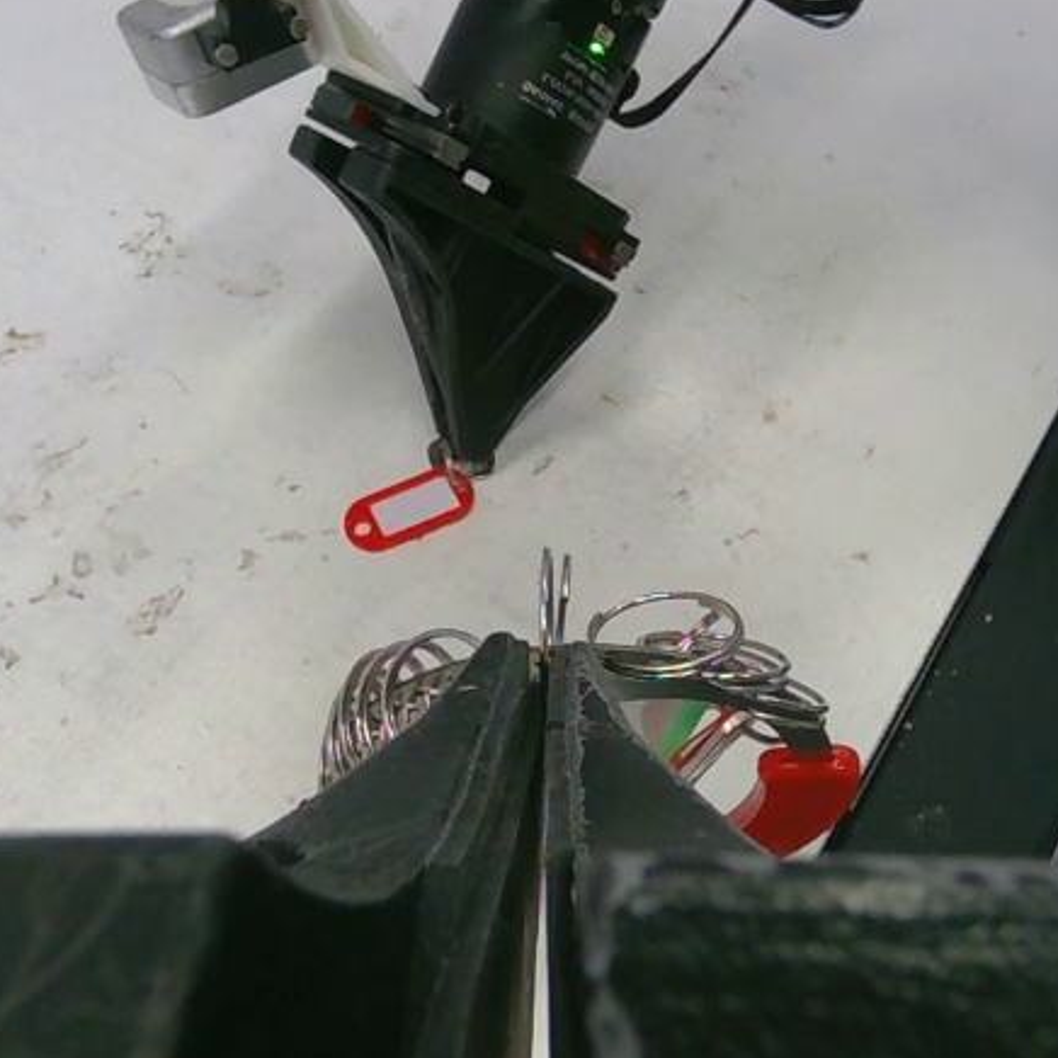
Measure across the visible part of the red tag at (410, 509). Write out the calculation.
True span ~ 4.9 cm
Edges: (348, 535), (471, 484)
Span in the image = sqrt((471 - 348)**2 + (535 - 484)**2) = 133 px
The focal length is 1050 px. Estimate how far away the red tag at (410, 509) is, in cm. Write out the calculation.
Distance = focal length * true span / span in the image = 1050 * 4.9 / 133 = 38.7 cm
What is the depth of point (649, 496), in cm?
39.8
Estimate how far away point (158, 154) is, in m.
0.459
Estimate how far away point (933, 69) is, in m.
0.551
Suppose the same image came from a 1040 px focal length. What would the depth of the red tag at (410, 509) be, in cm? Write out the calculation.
Distance = focal length * true span / span in the image = 1040 * 4.9 / 133 = 38.3 cm
